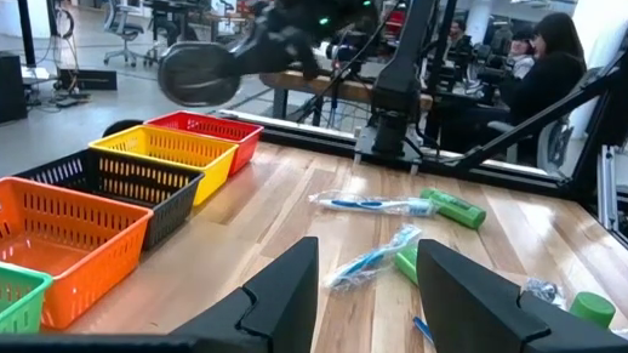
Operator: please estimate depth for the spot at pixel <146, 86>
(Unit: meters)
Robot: About 4.75 m
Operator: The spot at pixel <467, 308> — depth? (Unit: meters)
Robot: About 0.07 m
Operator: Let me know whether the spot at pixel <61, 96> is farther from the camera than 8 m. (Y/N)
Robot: N
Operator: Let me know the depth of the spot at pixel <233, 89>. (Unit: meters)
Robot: About 0.50 m
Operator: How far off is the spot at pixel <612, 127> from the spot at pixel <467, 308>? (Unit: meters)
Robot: About 0.77 m
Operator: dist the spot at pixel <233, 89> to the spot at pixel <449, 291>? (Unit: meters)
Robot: About 0.46 m
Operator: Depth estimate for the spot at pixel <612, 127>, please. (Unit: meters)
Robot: About 0.66 m
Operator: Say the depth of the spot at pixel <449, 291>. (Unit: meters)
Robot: About 0.08 m
